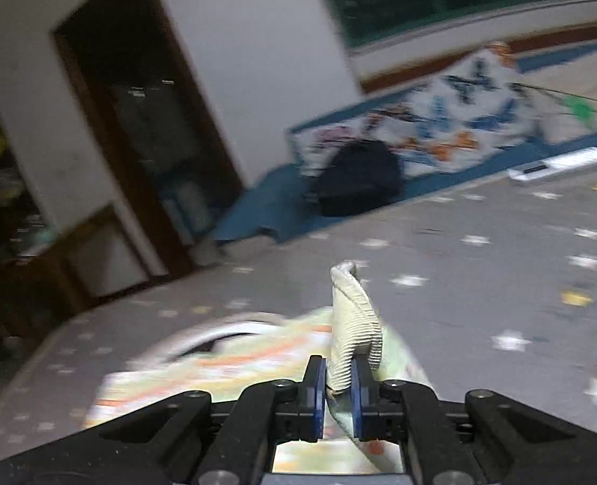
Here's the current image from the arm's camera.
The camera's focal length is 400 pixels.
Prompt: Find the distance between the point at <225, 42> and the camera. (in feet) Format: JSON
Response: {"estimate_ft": 6.4}

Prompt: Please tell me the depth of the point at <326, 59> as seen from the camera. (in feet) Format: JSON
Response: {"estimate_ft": 6.3}

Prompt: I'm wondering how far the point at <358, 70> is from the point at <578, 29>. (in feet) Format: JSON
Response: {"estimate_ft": 4.5}

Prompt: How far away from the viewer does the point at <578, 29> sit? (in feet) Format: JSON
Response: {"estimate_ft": 5.4}

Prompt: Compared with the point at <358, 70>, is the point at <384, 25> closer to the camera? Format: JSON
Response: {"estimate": false}

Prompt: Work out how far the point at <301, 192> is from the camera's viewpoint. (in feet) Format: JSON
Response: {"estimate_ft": 5.9}

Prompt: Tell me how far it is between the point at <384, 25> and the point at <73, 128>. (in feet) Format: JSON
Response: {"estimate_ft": 7.2}

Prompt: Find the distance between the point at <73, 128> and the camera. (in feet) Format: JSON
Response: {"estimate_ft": 7.7}

